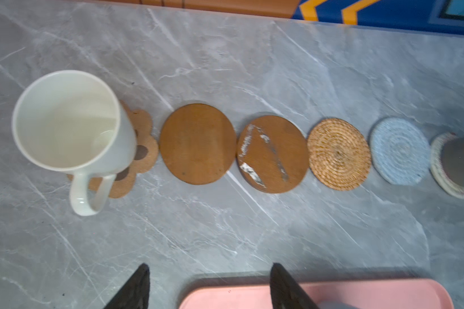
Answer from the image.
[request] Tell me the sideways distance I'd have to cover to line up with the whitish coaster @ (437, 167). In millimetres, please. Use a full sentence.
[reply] Centering the tool tip on the whitish coaster @ (437, 167) calls for a sideways translation of 369mm right.
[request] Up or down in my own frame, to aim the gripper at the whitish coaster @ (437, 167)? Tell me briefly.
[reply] Go down.
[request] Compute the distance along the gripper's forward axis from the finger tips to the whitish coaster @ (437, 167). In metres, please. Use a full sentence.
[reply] The approach depth from the fingertips to the whitish coaster @ (437, 167) is about 0.208m.
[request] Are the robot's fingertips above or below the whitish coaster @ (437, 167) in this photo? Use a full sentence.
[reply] The robot's fingertips appear below the whitish coaster @ (437, 167) in the photo.
